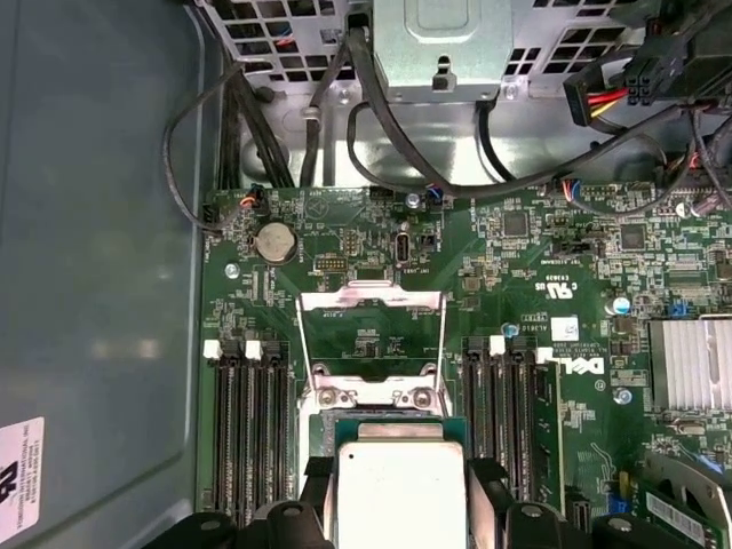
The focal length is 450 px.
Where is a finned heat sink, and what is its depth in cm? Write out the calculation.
Location: (689, 366)
Opposite edges: (690, 320), (690, 410)
Size in pixels = 410 - 320 = 90 px
Real size ~ 4.1 cm
Distance = focal length * real size / size in pixels = 450 * 4.1 / 90 = 20.5 cm
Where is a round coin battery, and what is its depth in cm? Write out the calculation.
Location: (272, 240)
Opposite edges: (260, 225), (290, 256)
Size in pixels = sqrt((290 - 260)**2 + (256 - 225)**2) = 43 px
Real size ~ 2.3 cm
Distance = focal length * real size / size in pixels = 450 * 2.3 / 43 = 24.1 cm
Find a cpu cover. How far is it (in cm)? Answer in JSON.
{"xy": [372, 293], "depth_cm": 22.7}
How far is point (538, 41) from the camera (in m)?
0.22
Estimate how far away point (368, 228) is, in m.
0.23
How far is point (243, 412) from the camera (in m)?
0.23
